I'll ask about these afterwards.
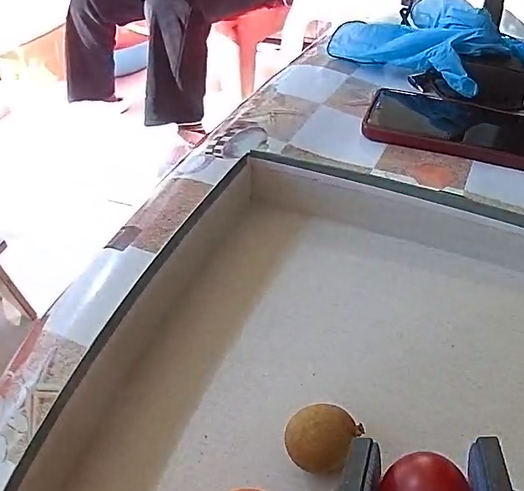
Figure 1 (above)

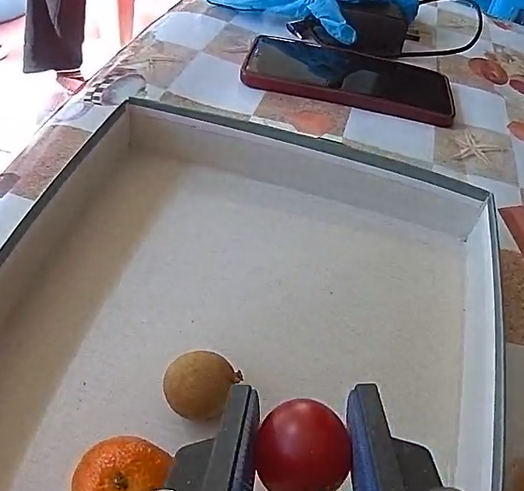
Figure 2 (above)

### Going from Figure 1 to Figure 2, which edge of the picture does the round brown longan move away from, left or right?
Right

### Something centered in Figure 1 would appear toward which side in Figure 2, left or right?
Left

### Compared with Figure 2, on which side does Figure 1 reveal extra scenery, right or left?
Left

